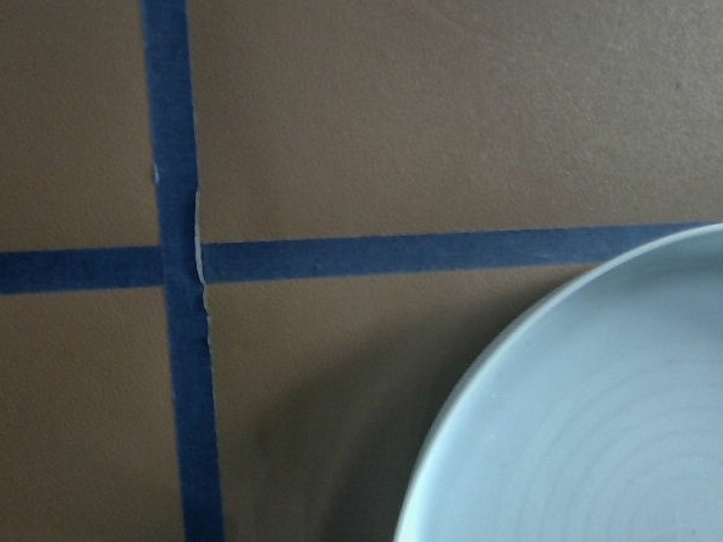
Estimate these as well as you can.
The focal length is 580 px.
Prompt: State how much farther from the camera point (705, 33) is than point (93, 4). In inches, please. Number only.
Response: 1.1

Prompt: At what distance from the camera does point (362, 369) appear (inches)? Number only.
Response: 6.2

Prompt: Is distance camera to point (159, 128) smaller than 3 in?
Response: Nope

Prompt: Distance of point (410, 269) relative to point (276, 523) (inches)? Number only.
Response: 3.1

Prompt: How far is point (362, 369) away from point (93, 4) (inches)? Number only.
Response: 4.4

Prompt: How far away from the viewer does point (202, 144) sit (inches)? Number only.
Response: 5.6

